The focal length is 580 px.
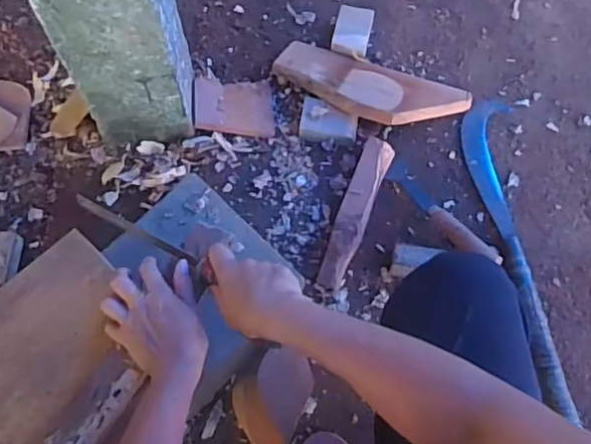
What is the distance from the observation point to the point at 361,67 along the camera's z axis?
1065 mm

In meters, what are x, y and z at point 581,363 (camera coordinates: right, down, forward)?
(0.442, 0.219, 0.911)

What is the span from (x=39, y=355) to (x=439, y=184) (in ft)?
2.260

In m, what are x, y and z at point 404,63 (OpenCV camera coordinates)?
(0.210, -0.307, 1.110)

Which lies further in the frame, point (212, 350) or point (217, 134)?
point (217, 134)

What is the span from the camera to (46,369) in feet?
2.189

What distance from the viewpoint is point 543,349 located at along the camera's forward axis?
874 mm

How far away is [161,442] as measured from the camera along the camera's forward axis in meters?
0.491

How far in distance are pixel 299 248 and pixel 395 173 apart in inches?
8.57

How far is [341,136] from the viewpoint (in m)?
1.020

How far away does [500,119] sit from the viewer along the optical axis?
1.067 meters

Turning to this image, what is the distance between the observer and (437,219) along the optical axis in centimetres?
94.7

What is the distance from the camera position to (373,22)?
44.82 inches

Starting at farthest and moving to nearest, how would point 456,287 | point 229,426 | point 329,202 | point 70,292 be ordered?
point 329,202 > point 229,426 > point 70,292 > point 456,287

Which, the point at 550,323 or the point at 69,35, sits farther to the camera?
the point at 550,323

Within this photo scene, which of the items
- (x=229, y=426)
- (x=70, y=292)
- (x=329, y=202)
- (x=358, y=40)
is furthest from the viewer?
(x=358, y=40)

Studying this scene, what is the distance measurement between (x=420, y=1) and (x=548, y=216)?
1.654ft

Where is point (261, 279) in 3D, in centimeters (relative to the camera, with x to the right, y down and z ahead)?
(-3.4, 5.6, 57.4)

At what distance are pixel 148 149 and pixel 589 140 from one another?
2.602 feet

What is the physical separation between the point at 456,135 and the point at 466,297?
51.6 cm

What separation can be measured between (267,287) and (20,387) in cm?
32.7

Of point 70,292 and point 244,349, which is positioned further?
point 244,349

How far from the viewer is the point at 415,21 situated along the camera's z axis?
1.148 m
